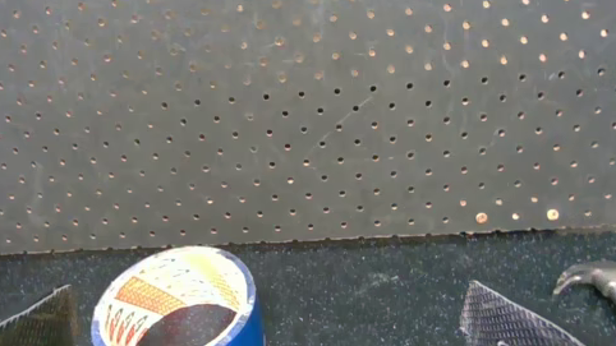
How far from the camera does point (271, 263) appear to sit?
12.64 inches

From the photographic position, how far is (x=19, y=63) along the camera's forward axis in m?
0.296

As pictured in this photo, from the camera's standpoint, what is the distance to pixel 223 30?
0.951ft

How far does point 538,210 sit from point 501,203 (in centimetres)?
2.7

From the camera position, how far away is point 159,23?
288 millimetres

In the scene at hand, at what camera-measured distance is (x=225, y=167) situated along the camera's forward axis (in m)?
0.320

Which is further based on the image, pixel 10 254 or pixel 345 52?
pixel 10 254

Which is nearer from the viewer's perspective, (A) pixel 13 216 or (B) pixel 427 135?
(B) pixel 427 135

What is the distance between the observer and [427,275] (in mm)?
305

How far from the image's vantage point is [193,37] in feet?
0.955

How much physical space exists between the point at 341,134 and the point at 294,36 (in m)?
0.079

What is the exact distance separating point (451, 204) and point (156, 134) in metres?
0.231

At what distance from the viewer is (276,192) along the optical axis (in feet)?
1.068

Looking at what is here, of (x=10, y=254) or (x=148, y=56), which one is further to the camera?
(x=10, y=254)

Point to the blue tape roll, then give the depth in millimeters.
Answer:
(177, 318), 280 millimeters

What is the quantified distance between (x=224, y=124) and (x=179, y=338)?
0.498ft

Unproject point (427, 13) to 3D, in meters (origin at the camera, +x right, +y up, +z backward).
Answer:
(0.081, 0.109, -0.289)

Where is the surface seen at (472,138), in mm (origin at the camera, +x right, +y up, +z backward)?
(118, 25, -313)
